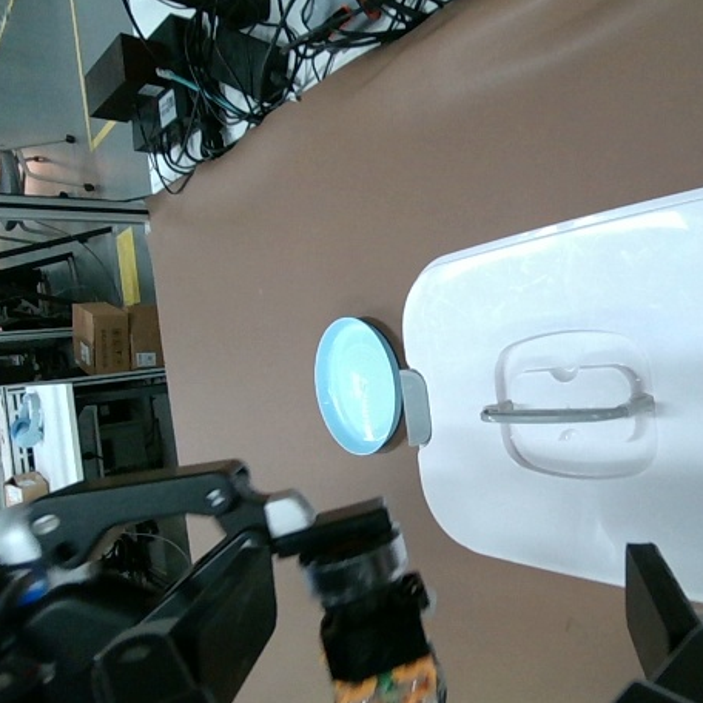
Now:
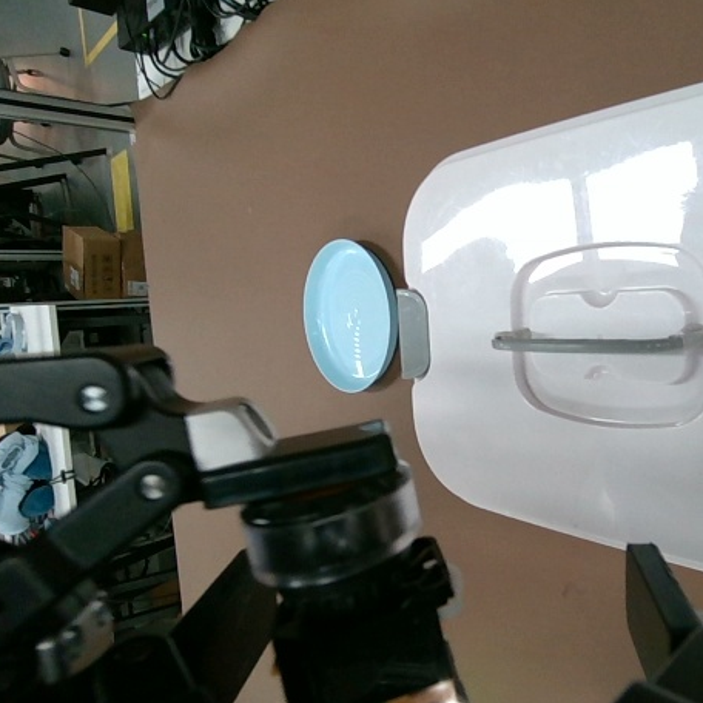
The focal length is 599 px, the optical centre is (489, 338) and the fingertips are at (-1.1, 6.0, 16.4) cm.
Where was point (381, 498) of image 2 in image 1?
[382, 546]
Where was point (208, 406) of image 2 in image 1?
[275, 496]
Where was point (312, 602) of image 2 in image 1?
[343, 613]
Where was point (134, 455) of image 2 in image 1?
[236, 530]
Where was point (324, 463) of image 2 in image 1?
[348, 527]
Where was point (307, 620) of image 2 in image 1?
[340, 624]
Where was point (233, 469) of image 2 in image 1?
[294, 534]
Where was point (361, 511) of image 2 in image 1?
[371, 555]
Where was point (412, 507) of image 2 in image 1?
[402, 552]
